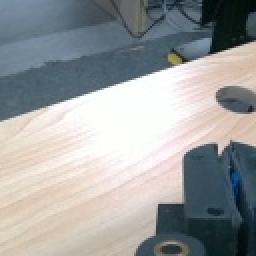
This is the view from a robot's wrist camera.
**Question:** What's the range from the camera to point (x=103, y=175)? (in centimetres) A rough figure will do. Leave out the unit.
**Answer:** 37

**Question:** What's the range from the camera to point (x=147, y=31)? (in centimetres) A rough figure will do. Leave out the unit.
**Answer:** 179

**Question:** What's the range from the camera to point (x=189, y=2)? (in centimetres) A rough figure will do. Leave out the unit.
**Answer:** 197

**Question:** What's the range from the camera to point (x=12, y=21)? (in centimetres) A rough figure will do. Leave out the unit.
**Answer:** 179

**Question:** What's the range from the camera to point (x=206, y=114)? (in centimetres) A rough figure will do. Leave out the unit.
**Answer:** 43

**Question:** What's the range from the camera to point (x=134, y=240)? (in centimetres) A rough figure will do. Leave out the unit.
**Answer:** 31

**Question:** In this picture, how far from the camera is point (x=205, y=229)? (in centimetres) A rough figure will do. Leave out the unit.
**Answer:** 8

